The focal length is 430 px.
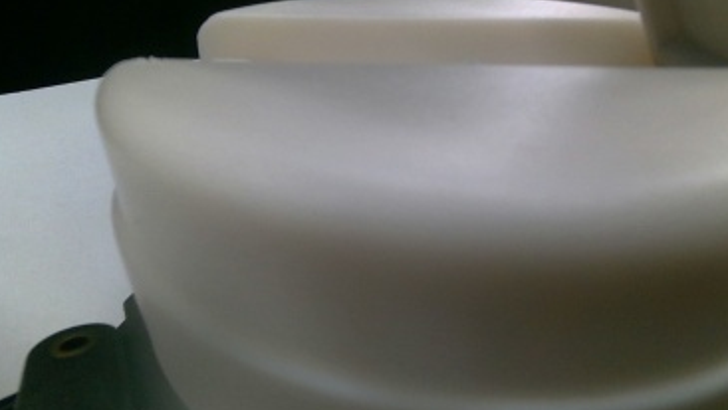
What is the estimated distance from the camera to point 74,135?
28.6cm

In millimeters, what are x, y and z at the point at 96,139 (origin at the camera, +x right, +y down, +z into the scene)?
(-173, -42, 282)

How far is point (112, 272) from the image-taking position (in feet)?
0.593

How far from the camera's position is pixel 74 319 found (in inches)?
6.27

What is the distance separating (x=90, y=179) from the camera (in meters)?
0.241

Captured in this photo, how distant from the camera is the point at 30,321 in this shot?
15.8 centimetres

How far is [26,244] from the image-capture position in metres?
0.193

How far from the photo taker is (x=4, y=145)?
26.9 cm

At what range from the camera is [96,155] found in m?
0.265

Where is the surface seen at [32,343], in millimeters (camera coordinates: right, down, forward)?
(-115, 48, 150)

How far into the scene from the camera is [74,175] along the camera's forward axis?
243 mm

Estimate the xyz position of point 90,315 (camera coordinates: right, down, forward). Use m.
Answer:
(-0.102, 0.041, 0.161)
